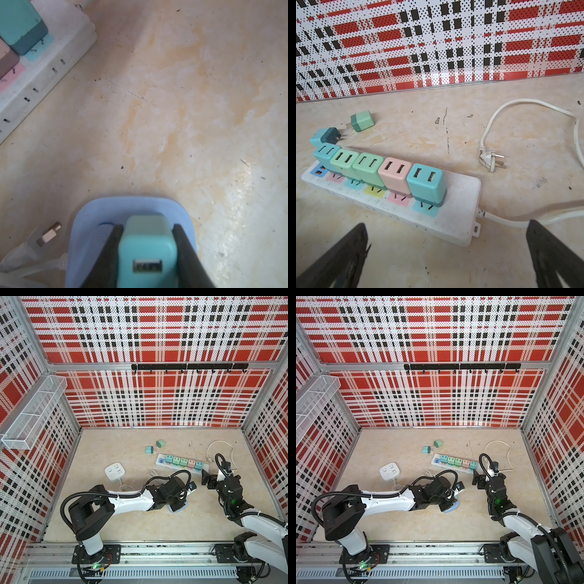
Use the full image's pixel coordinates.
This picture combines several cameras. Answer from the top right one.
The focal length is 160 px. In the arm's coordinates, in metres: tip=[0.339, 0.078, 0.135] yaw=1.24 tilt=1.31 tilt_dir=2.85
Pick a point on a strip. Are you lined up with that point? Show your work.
Strip: pixel (461, 199)
Where the gripper would land if it went straight down: (459, 279)
Offset right in the picture ≈ 0.009 m
Offset up in the picture ≈ 0.071 m
Picture right, in the arm's axes = (cos(yaw), sin(yaw)) = (cos(1.24), sin(1.24)) = (0.325, 0.946)
Picture up, in the arm's axes = (-sin(yaw), cos(yaw)) = (-0.946, 0.325)
Move = offset right * picture right + offset up * picture up = 0.009 * (0.325, 0.946) + 0.071 * (-0.946, 0.325) = (-0.064, 0.032) m
Goal = tip + move = (0.339, 0.078) + (-0.064, 0.032) = (0.275, 0.110) m
Length of the move = sqrt((-0.064)^2 + 0.032^2) = 0.072 m
Lined up (within 0.02 m)? 0.072 >= 0.02, so no
